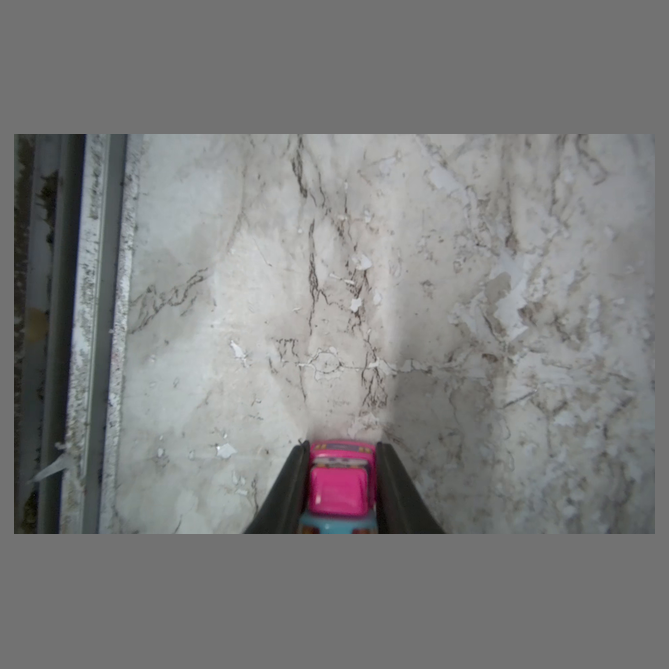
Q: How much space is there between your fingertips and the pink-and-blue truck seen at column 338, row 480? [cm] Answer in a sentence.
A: Right now, the pink-and-blue truck seen at column 338, row 480 is 2.2 cm from the gripper tips.
